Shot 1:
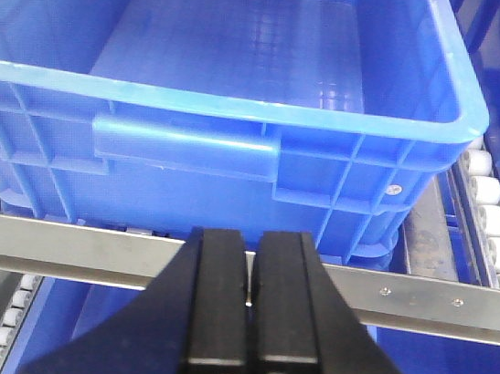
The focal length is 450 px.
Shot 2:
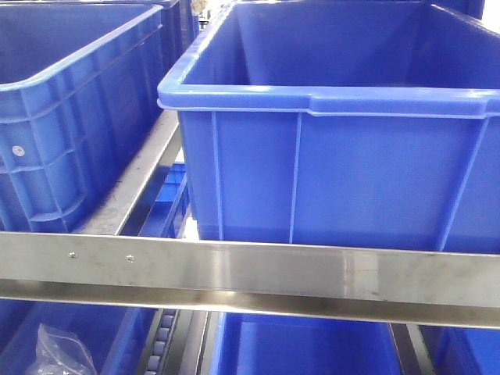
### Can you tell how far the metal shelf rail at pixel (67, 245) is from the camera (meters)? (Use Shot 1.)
The distance between the lens and the metal shelf rail at pixel (67, 245) is 0.374 m.

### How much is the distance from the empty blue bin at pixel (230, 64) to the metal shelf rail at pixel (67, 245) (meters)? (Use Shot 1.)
The 3D distance between the empty blue bin at pixel (230, 64) and the metal shelf rail at pixel (67, 245) comes to 0.265 m.

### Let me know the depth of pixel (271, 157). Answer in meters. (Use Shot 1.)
The camera depth at pixel (271, 157) is 0.253 m.

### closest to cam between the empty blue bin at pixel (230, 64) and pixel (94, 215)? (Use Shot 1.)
Of the two, the empty blue bin at pixel (230, 64) and pixel (94, 215), the one nearest the camera is pixel (94, 215).

